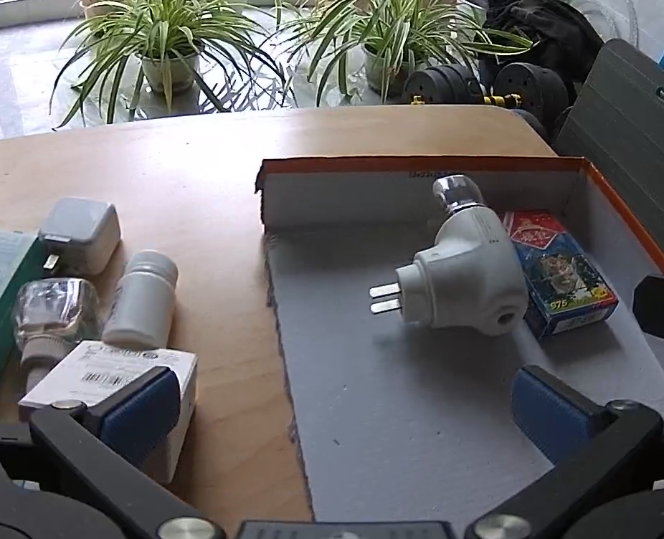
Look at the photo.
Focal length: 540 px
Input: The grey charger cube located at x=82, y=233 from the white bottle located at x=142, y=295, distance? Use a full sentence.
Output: The 3D distance between the grey charger cube located at x=82, y=233 and the white bottle located at x=142, y=295 comes to 6.3cm.
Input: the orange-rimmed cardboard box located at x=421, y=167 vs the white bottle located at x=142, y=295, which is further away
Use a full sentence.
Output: Looking at the orange-rimmed cardboard box located at x=421, y=167 and the white bottle located at x=142, y=295, the one further back is the orange-rimmed cardboard box.
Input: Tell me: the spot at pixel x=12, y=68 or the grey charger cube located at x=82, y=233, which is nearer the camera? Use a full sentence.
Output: For the spot at pixel x=12, y=68 versus the grey charger cube located at x=82, y=233, closer to the camera is the grey charger cube located at x=82, y=233.
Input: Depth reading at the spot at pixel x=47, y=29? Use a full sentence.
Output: The spot at pixel x=47, y=29 appears at a camera distance of 141.1cm.
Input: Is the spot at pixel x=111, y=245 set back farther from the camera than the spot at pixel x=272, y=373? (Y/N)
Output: Y.
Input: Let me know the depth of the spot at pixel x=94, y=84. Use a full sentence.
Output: The spot at pixel x=94, y=84 has a depth from the camera of 101.9cm.
